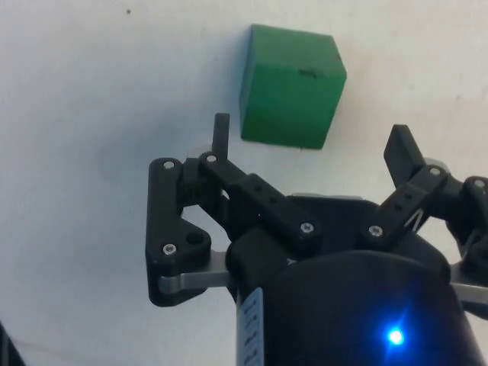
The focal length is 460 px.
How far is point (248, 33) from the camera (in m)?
0.28
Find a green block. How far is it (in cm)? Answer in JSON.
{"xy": [290, 85], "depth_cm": 24.8}
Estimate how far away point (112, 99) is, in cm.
31.1
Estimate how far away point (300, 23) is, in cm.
27.9
